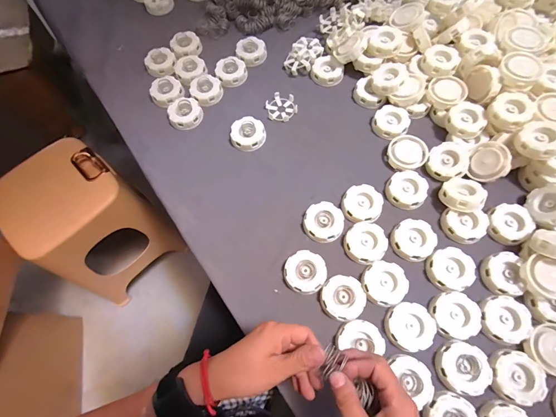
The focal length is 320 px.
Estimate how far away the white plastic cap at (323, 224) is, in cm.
50.1
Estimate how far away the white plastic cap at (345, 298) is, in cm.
45.9
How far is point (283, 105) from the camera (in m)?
0.602
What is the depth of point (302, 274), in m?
0.466
